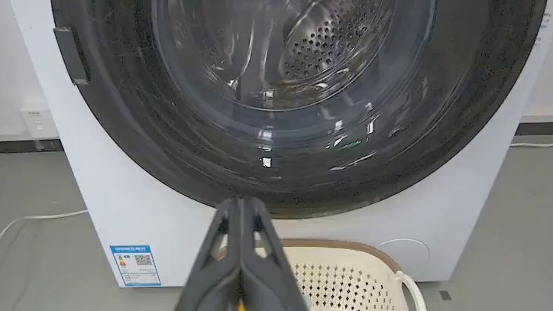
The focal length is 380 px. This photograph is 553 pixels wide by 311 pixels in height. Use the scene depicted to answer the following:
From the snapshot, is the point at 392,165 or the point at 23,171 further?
the point at 23,171

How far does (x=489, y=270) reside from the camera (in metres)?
0.739

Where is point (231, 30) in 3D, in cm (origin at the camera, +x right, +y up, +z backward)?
(-5.7, 15.0, -45.8)

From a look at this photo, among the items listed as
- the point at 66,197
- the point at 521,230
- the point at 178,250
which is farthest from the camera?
the point at 66,197

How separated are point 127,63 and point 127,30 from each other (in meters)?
0.035

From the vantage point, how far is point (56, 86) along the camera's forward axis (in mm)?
441

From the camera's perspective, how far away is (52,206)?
915mm

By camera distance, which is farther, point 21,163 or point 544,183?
point 21,163

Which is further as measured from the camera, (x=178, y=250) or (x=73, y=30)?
(x=178, y=250)

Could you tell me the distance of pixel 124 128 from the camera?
0.442 meters

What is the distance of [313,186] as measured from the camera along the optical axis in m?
0.486

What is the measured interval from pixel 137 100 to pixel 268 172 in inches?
7.20

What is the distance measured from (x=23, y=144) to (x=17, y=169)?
9.2 centimetres

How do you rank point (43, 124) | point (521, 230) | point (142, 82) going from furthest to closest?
1. point (43, 124)
2. point (521, 230)
3. point (142, 82)

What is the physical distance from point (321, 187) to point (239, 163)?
0.366ft

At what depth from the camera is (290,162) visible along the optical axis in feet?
1.592

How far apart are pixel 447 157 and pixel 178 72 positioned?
34.3 centimetres

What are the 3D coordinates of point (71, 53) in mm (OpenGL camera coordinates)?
(-217, 108, -384)

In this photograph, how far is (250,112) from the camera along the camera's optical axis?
20.25 inches

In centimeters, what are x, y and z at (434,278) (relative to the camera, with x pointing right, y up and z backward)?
(28.4, -22.3, -67.1)

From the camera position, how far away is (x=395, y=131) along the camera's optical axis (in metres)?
0.459

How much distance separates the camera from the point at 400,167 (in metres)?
0.472

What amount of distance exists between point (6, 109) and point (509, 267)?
1356 millimetres
